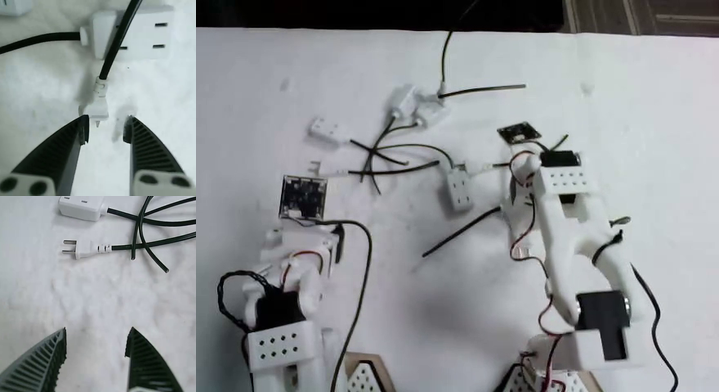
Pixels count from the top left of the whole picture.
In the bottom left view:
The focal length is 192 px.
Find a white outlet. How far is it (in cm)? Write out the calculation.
Location: (82, 206)
Edges: (59, 208), (102, 208)
Size in pixels = 102 - 59 = 43 px
Physical size: about 5.0 cm
Distance from the camera = focal length * physical size / size in pixels = 192 * 5.0 / 43 = 22.3 cm
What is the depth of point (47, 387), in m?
0.084
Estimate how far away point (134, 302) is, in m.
0.183
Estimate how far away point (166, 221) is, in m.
0.205
